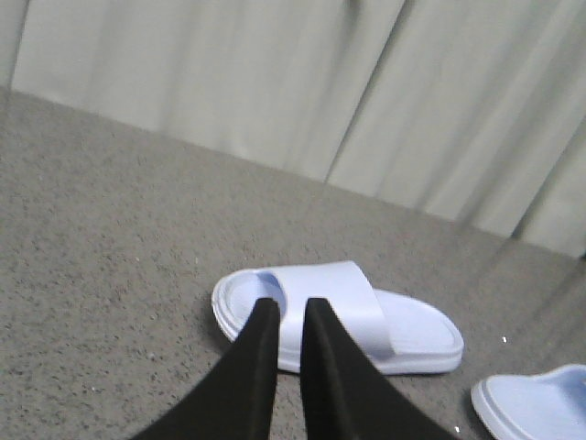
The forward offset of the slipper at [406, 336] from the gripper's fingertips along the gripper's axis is 0.227 m.
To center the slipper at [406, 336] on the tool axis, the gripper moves 0.100 m to the right and 0.174 m down.
